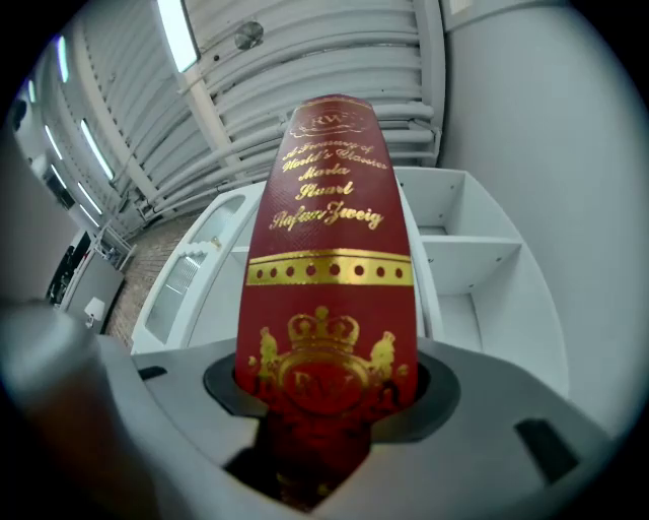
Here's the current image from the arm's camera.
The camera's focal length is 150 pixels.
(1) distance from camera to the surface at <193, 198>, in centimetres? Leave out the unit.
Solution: 133.5
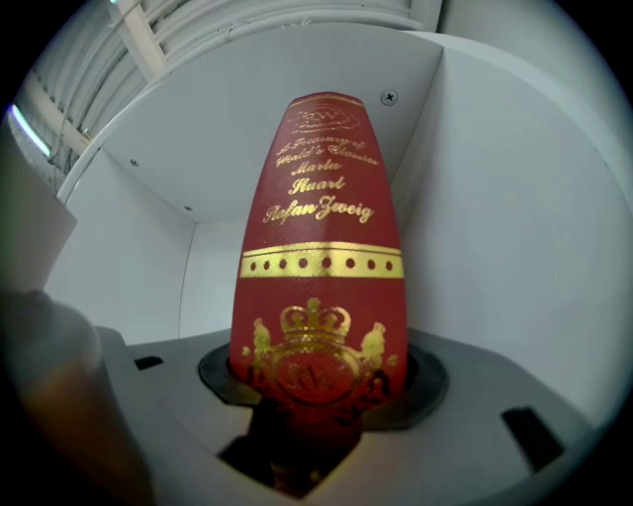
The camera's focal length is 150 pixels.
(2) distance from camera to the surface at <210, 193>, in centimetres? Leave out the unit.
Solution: 18.3
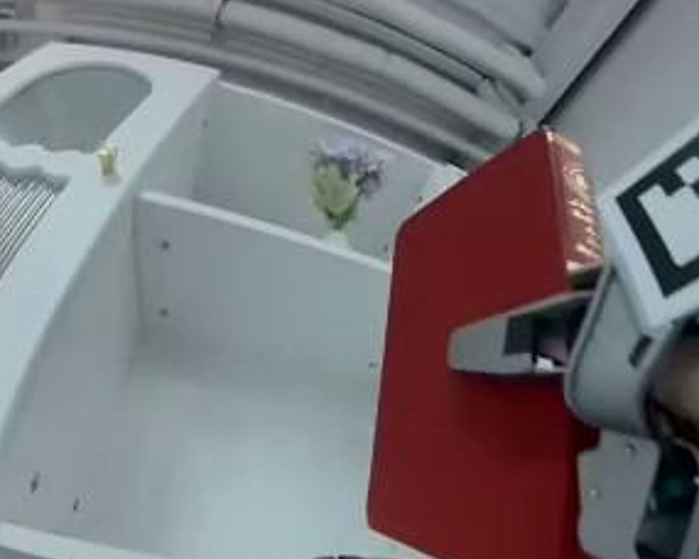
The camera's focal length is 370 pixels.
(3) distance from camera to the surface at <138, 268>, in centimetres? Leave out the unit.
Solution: 41.1
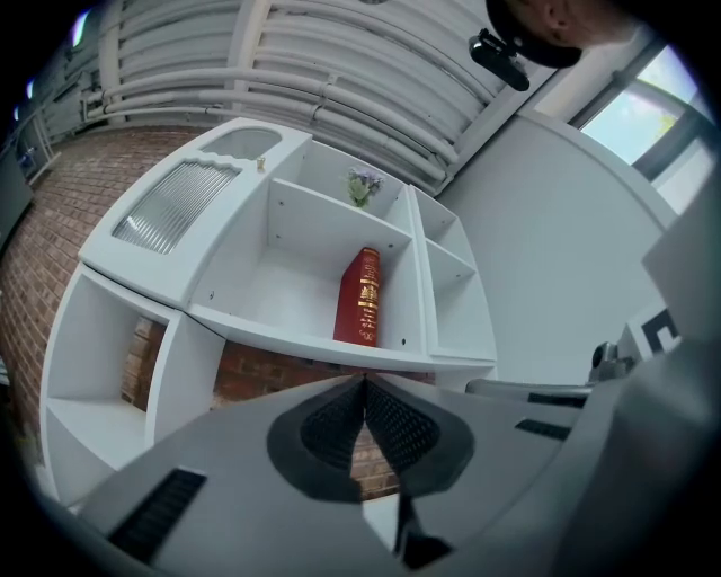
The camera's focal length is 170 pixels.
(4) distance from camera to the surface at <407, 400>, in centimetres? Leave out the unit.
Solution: 6.8
